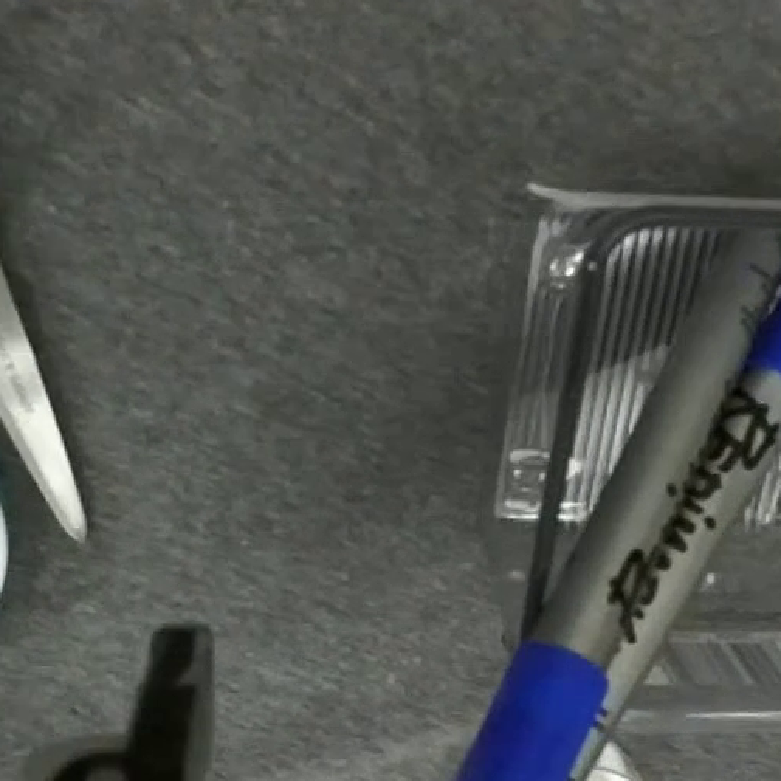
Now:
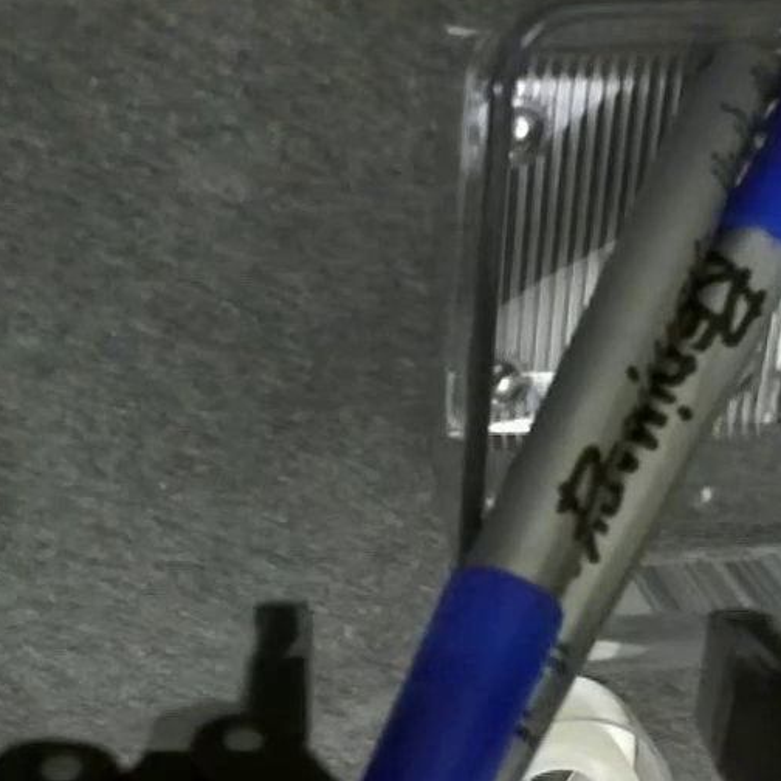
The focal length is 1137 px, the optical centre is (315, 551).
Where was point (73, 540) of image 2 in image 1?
[161, 584]
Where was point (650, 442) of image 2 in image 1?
[680, 545]
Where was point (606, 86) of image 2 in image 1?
[651, 241]
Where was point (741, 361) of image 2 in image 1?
[756, 480]
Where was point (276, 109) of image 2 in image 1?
[374, 236]
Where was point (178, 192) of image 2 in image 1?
[285, 299]
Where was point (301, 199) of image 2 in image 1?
[388, 310]
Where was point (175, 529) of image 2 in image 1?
[251, 580]
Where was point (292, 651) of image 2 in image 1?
on the gripper
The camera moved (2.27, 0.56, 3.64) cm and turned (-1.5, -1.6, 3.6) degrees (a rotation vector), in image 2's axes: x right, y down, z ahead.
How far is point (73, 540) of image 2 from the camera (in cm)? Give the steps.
Match in image 1: (161, 584)
Lens distortion: small
Without the rotation = (161, 584) rotated by (1.5, 1.6, -3.6) degrees = (195, 563)
Shift in x = 195 − 73 = 122 px
Pixels from centre = 195 − 315 = -120 px
Depth = (focal length × move right − pixels from centre × move ahead) ÷ shift = (1137 × 2.27 − (-120) × 3.64) ÷ 122 = (2580.99 − (-436.8)) ÷ 122 = 3017.79 ÷ 122 = 24.7 cm
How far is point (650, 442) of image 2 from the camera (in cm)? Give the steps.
Match in image 1: (680, 545)
Lens distortion: small
Without the rotation = (680, 545) rotated by (1.5, 1.6, -3.6) degrees = (714, 491)
Shift in x = 714 − 650 = 64 px
Pixels from centre = 714 − 315 = 399 px
Depth = (focal length × move right − pixels from centre × move ahead) ÷ shift = (1137 × 2.27 − 399 × 3.64) ÷ 64 = (2580.99 − 1452.36) ÷ 64 = 1128.63 ÷ 64 = 17.6 cm
